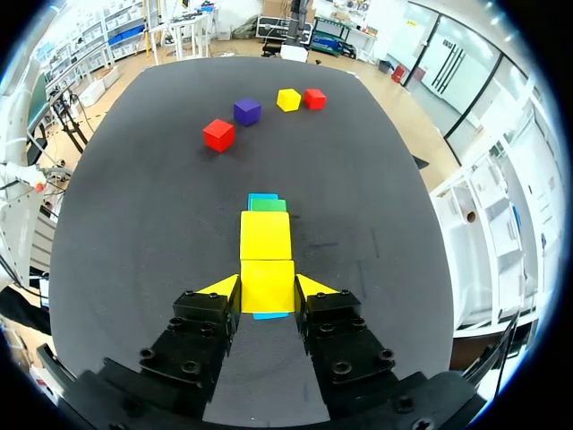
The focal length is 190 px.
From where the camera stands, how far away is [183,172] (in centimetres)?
22.2

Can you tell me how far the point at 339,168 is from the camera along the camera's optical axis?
26.0 centimetres

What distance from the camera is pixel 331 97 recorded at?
14.00 inches

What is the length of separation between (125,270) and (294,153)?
0.27 meters

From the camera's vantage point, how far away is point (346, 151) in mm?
279

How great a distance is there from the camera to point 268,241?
4.22 inches

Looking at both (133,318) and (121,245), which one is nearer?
(133,318)

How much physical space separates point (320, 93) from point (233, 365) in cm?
42.7

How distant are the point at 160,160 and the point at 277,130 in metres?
0.18

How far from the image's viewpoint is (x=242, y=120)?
26.7 centimetres

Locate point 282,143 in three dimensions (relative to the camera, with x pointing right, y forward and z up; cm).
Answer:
(1.1, 26.5, 9.4)

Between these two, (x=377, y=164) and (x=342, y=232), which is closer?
(x=342, y=232)

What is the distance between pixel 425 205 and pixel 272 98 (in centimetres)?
34.9

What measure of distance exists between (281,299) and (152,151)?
26.4cm

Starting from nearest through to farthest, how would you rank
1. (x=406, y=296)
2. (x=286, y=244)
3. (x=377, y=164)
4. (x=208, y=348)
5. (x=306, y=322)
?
(x=208, y=348)
(x=306, y=322)
(x=286, y=244)
(x=406, y=296)
(x=377, y=164)

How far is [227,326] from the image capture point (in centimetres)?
6.8

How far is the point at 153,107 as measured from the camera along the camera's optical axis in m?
0.28

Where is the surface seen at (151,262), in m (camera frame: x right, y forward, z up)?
(-0.134, 0.169, -0.058)

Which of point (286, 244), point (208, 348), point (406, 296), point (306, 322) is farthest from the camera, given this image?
point (406, 296)

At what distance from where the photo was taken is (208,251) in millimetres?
186

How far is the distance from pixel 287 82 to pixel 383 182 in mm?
296

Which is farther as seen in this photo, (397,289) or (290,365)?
(397,289)

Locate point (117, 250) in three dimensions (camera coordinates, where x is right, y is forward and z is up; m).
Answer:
(-0.187, 0.164, -0.050)
